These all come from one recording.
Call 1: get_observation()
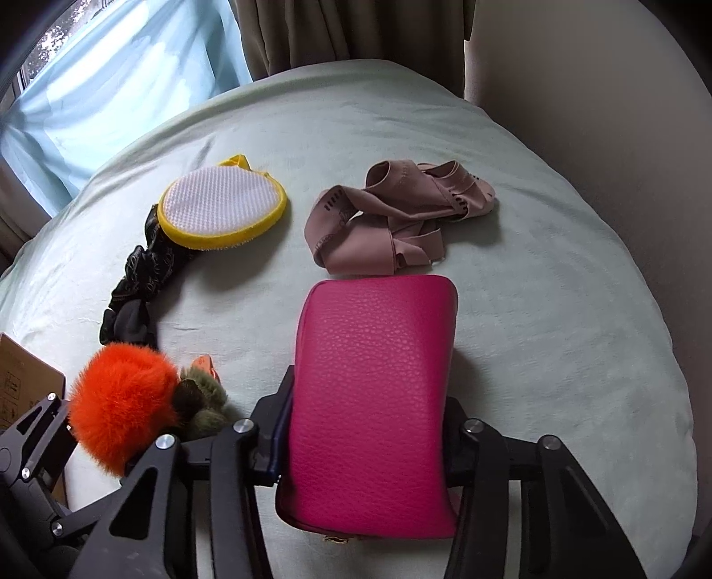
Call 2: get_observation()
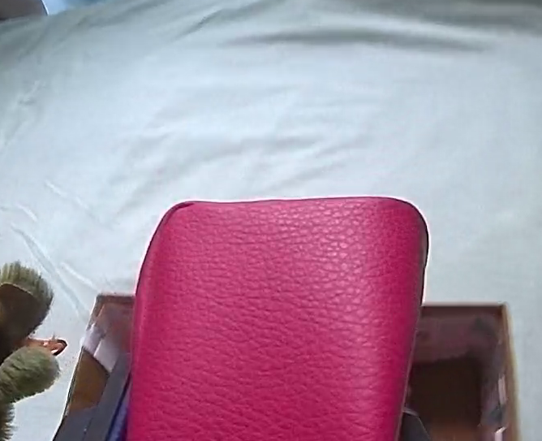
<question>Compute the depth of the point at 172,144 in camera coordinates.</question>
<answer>The camera depth at the point at 172,144 is 60.2cm.</answer>
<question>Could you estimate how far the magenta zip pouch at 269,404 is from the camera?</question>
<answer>Seen from the camera, the magenta zip pouch at 269,404 lies at a depth of 8.6cm.</answer>
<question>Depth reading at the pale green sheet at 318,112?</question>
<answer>The pale green sheet at 318,112 is at a depth of 57.3cm.</answer>
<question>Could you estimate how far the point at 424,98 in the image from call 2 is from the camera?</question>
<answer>The point at 424,98 in the image from call 2 appears at a camera distance of 54.7cm.</answer>
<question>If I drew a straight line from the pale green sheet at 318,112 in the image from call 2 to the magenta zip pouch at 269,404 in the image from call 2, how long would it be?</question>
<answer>The distance separating the pale green sheet at 318,112 in the image from call 2 and the magenta zip pouch at 269,404 in the image from call 2 is roughly 51.5cm.</answer>
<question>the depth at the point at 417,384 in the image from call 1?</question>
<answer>The photo places the point at 417,384 in the image from call 1 at a depth of 8.2cm.</answer>
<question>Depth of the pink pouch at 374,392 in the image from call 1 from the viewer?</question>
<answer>Measured from the camera, the pink pouch at 374,392 in the image from call 1 is 8.4cm away.</answer>
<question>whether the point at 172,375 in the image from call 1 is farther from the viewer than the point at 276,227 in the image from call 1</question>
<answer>No</answer>
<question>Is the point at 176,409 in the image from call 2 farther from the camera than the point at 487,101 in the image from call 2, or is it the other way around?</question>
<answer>Comparing the point at 176,409 in the image from call 2 with the point at 487,101 in the image from call 2, the object at greater depth is the point at 487,101 in the image from call 2.</answer>
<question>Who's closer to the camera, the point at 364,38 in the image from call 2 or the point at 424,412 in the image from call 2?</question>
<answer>Comparing how far the point at 364,38 in the image from call 2 and the point at 424,412 in the image from call 2 are from the camera, the nearer is the point at 424,412 in the image from call 2.</answer>
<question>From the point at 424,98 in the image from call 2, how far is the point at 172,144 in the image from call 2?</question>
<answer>In the real scene, the point at 424,98 in the image from call 2 and the point at 172,144 in the image from call 2 are separated by 30.7cm, point to point.</answer>
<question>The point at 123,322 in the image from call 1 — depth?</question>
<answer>Looking through the camera, the point at 123,322 in the image from call 1 is about 14.2cm away.</answer>
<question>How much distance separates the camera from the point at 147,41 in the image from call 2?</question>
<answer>The point at 147,41 in the image from call 2 appears at a camera distance of 74.8cm.</answer>
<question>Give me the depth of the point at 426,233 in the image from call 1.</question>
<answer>The distance between the lens and the point at 426,233 in the image from call 1 is 15.6cm.</answer>
